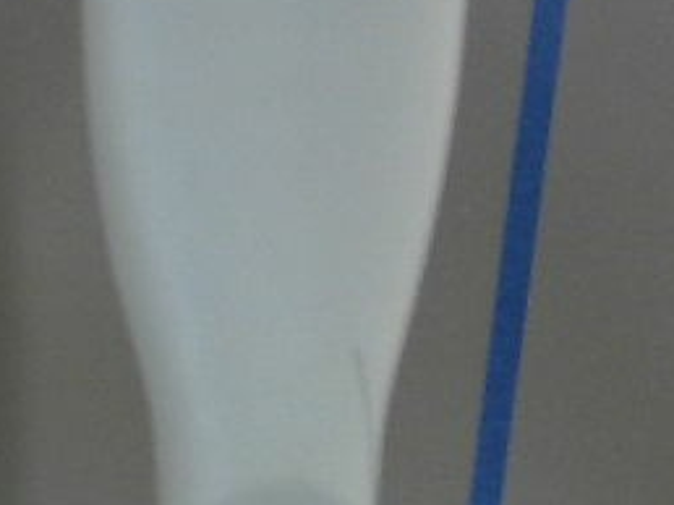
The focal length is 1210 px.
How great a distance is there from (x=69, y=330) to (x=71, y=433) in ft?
0.104

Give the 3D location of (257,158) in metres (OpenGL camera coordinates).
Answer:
(-0.008, 0.010, -0.125)

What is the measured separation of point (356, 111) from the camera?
129 mm

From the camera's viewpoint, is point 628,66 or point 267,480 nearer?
point 267,480

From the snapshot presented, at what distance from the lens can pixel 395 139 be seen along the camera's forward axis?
133 millimetres

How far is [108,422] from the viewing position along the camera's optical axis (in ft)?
1.197

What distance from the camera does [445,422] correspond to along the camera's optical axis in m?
0.385

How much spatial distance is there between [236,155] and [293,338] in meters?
0.020

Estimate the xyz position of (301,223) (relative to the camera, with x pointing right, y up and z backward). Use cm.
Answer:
(-0.4, 0.3, -12.6)

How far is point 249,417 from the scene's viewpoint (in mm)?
126

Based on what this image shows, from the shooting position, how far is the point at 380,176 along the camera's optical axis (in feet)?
0.430

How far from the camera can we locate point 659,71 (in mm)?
383

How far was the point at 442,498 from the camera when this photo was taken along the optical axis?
0.388m

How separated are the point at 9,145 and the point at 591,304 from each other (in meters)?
0.185

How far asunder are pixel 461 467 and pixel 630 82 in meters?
0.128

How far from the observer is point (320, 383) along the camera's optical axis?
127mm

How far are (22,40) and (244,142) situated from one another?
0.242 metres

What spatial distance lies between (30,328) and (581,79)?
0.183 meters

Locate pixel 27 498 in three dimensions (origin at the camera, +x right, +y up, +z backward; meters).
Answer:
(-0.095, -0.076, -0.363)
